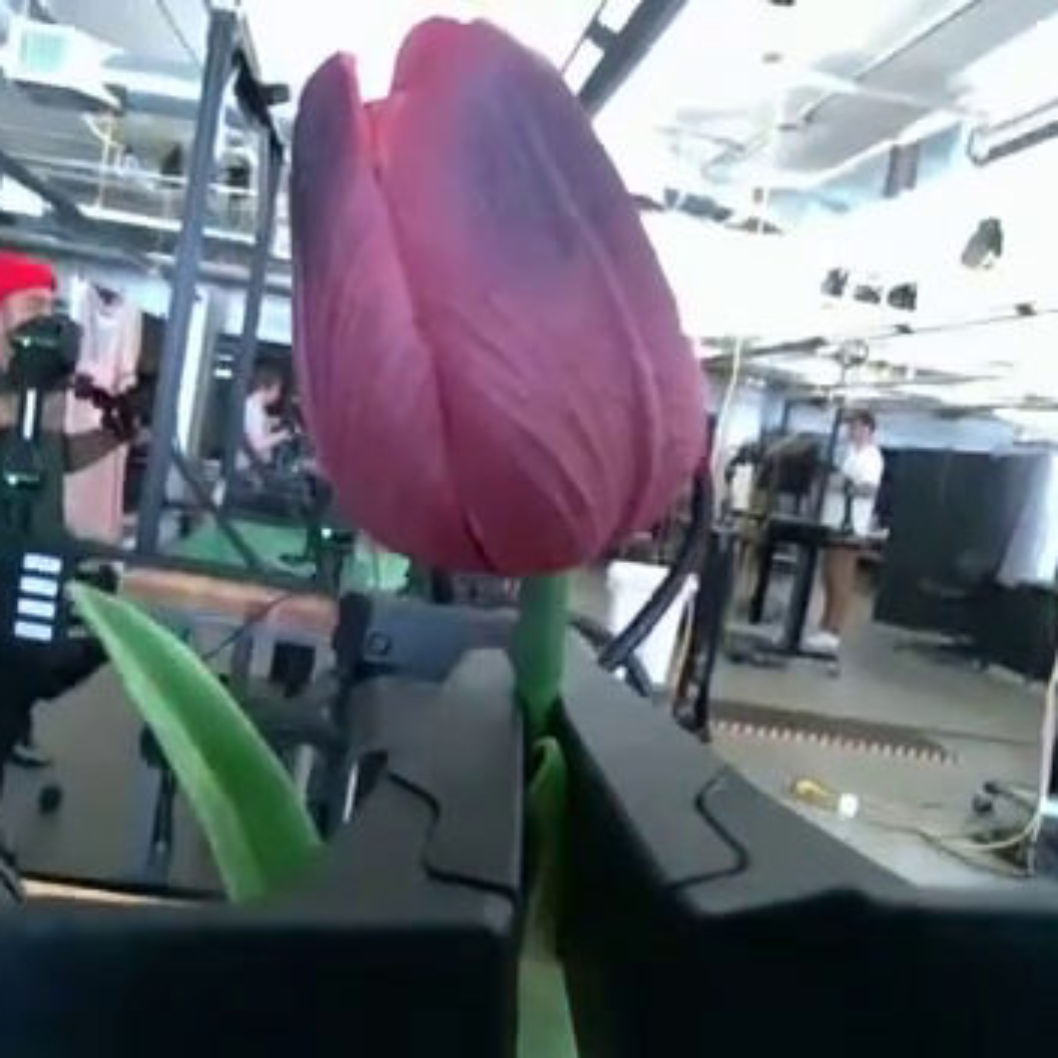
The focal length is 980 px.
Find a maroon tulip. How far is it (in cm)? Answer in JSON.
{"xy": [503, 386], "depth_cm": 8.3}
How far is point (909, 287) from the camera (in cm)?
477.9
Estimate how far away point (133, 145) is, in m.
5.058
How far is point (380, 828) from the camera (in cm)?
6.6
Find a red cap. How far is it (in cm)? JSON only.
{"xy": [7, 272], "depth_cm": 216.3}
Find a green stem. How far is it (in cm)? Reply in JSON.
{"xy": [548, 587], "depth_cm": 9.1}
